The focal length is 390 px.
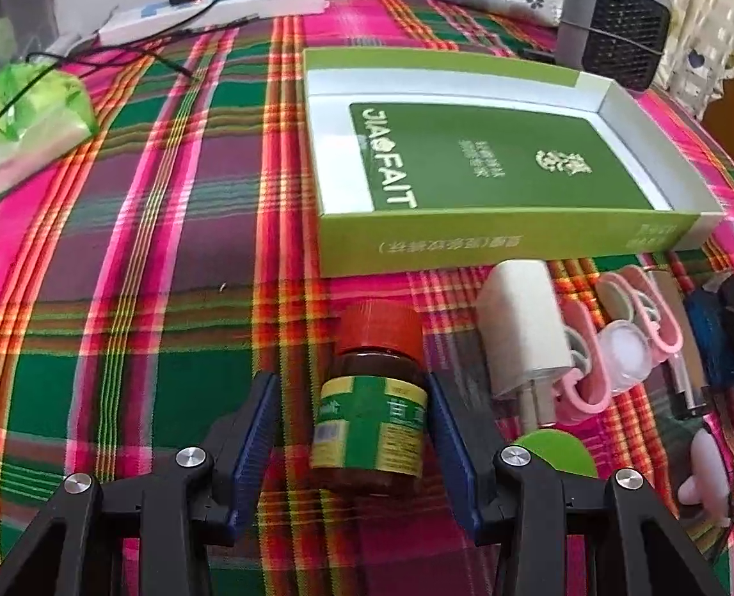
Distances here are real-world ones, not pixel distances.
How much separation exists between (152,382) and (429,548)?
110 mm

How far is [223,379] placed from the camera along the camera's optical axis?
13.0cm

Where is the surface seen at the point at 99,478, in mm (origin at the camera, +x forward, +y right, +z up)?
(104, -92, -65)

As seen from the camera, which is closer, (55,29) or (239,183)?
(239,183)

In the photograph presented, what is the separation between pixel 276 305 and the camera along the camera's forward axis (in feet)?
0.480

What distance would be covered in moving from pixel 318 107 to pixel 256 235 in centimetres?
10.7

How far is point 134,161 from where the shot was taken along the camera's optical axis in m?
0.189

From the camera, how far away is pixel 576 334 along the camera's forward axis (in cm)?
13.4

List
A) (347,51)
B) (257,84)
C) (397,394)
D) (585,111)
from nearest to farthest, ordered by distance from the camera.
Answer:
(397,394) < (347,51) < (257,84) < (585,111)

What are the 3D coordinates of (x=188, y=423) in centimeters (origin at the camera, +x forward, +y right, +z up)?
(12.0, -6.0, -4.3)

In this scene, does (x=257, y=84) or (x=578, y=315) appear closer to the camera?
(x=578, y=315)

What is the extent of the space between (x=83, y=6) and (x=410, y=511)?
2.366 feet

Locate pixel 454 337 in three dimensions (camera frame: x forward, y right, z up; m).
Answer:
(0.145, 0.033, -0.015)

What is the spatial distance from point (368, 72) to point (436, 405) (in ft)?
0.672

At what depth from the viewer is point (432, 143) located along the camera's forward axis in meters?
0.205

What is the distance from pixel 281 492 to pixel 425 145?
182 mm

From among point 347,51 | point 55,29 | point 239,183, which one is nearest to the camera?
point 239,183

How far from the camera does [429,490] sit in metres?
0.115

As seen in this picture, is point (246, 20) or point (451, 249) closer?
point (451, 249)

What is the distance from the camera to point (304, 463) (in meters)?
0.117

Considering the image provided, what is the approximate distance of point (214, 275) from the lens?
0.152 metres

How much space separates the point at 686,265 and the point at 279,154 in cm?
24.6

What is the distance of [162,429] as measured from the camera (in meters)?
0.117
